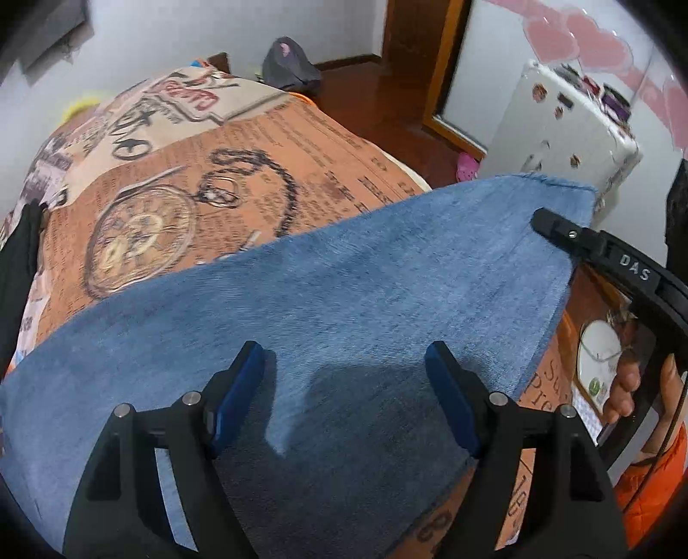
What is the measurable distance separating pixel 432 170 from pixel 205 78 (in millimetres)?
924

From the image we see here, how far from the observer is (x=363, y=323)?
127 millimetres

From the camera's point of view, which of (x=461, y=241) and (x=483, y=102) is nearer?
(x=461, y=241)

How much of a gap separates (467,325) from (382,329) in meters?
0.045

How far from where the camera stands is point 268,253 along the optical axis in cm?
14.6

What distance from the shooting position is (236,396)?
0.077 meters

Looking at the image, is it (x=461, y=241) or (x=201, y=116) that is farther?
(x=201, y=116)

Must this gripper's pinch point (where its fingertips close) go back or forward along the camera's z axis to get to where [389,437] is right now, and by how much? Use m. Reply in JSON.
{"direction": "back", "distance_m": 0.031}

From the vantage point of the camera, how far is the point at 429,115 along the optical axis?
1.062 m

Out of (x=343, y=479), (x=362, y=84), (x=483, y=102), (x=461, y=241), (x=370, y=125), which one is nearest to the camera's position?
(x=343, y=479)

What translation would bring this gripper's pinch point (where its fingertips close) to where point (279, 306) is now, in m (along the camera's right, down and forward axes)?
(-0.033, -0.020, 0.001)

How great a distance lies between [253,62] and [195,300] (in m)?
1.733

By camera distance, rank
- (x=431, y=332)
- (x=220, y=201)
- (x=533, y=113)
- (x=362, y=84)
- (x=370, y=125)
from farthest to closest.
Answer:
(x=362, y=84)
(x=370, y=125)
(x=533, y=113)
(x=220, y=201)
(x=431, y=332)

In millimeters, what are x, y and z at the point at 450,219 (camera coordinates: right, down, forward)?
(69, -38, 161)

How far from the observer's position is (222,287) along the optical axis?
0.439ft

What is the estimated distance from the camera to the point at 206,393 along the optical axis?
73mm

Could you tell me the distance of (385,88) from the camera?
138.3 cm

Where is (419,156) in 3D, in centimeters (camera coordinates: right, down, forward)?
(32.5, -52.9, 104.5)

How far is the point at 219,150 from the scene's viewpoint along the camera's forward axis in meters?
0.254

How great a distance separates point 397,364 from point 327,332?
0.037 metres

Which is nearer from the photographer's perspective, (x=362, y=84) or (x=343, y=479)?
(x=343, y=479)

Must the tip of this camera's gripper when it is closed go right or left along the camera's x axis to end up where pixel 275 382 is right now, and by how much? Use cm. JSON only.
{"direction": "left", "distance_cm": 3.2}

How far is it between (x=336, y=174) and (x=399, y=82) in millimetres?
1794

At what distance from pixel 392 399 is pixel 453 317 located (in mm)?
52

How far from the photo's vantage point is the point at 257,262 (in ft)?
0.470

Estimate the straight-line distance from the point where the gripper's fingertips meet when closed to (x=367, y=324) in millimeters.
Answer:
17

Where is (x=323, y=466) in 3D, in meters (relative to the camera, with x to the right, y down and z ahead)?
(-0.009, 0.081, 0.092)
